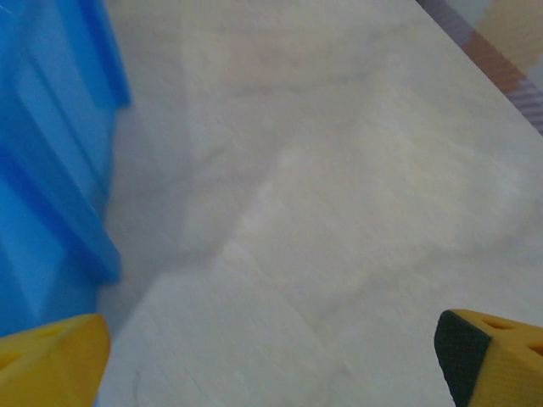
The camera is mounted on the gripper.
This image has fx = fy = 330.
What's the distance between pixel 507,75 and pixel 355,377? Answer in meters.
I'd say 0.332 m.
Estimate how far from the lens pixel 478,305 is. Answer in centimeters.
The camera is 17.1 cm from pixel 478,305.
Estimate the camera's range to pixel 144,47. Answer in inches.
I'd estimate 11.3 in.
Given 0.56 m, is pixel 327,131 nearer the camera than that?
yes
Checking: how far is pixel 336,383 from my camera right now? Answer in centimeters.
14.7 cm from the camera.
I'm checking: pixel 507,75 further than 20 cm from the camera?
yes
